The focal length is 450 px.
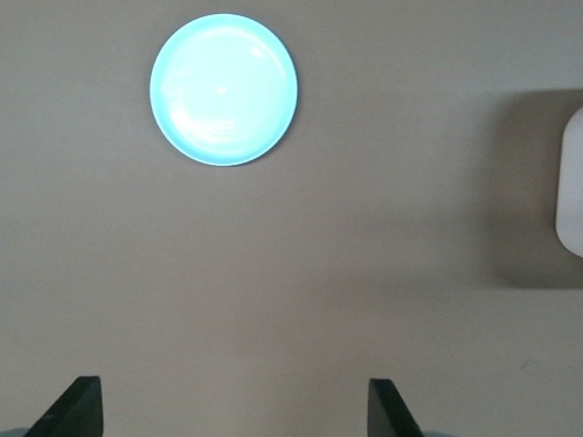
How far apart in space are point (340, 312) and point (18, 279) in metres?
0.457

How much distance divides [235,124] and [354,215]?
196mm

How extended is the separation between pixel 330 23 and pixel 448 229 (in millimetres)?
305

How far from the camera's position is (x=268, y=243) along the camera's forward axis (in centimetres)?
61.1

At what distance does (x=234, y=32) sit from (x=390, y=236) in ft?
1.084

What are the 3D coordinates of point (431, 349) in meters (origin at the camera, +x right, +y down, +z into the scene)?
(0.193, 0.182, 0.631)

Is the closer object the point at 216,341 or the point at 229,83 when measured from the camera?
the point at 229,83

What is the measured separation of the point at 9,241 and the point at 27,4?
317 mm

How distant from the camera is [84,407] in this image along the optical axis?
5.17 inches

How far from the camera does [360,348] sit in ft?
2.068

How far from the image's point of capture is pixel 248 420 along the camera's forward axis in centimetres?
64.3

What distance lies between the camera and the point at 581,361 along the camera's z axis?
0.635 m

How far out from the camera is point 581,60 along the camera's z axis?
0.587 m

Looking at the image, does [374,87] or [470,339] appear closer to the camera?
[374,87]

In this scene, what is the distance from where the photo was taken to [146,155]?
23.45 inches

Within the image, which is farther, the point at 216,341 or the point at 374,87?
the point at 216,341

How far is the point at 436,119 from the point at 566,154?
0.159 m

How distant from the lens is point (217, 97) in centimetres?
58.1

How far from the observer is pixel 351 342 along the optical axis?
62.9 centimetres

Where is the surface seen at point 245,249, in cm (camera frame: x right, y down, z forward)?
(-6.2, 4.2, 61.2)

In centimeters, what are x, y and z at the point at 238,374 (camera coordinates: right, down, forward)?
(-7.5, 22.2, 63.4)
